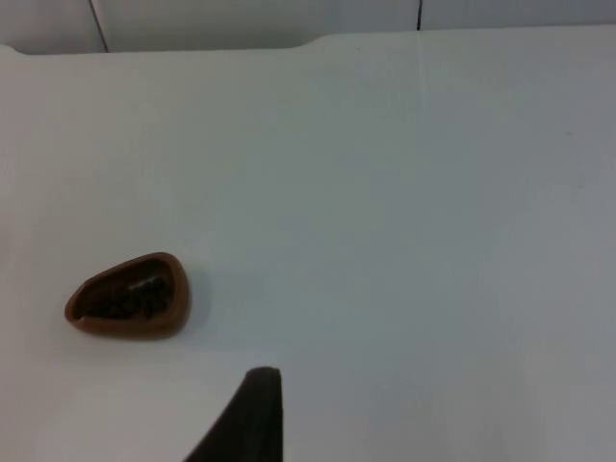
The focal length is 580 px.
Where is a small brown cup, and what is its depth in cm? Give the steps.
Location: (164, 265)
Endpoints: (73, 295), (188, 295)
Apparent span = 188 - 73 = 115 px
Physical span ≈ 9.2 cm
Depth = focal length × physical span / apparent span = 580 × 9.2 / 115 = 46.4 cm
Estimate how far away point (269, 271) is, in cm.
49.6
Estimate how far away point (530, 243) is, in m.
0.50
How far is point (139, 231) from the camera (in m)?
0.54
